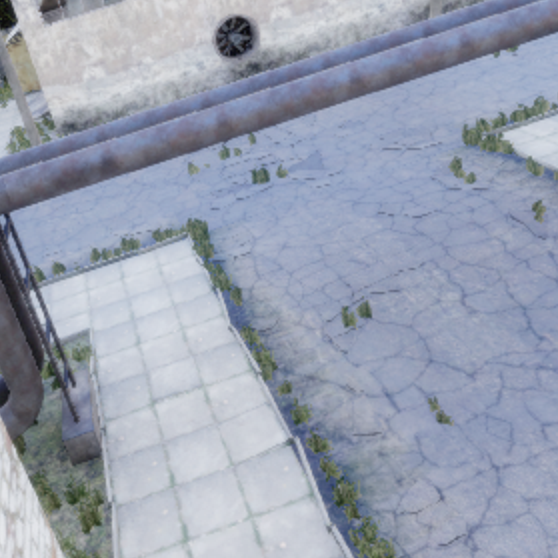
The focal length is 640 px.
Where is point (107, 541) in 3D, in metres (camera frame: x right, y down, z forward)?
(-2.70, 3.91, 10.35)

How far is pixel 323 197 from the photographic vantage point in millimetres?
18457

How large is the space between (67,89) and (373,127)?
13620mm

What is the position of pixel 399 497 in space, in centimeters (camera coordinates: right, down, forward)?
(155, 294, 1036)

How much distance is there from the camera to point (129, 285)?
16383 mm

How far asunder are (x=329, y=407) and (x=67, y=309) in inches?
293

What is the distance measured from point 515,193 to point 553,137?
3.28 metres

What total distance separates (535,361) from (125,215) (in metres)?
12.4

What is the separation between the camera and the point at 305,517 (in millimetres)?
10267

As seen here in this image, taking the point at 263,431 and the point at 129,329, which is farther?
the point at 129,329

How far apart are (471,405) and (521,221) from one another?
5.53m

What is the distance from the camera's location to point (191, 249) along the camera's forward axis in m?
17.4

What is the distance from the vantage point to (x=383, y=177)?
739 inches

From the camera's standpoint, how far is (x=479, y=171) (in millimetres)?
17977

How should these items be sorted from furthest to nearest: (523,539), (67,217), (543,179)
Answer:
(67,217), (543,179), (523,539)

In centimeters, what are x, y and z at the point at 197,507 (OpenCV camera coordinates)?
(-136, 341, 1064)

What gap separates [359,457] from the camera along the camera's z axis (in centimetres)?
1100

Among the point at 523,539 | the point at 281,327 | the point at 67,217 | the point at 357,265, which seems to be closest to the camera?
the point at 523,539

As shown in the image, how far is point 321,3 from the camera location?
28.7 m

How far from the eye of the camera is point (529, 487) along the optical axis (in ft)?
33.6

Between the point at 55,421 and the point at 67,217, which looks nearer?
the point at 55,421

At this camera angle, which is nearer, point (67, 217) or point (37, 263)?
point (37, 263)

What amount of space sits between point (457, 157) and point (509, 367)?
301 inches
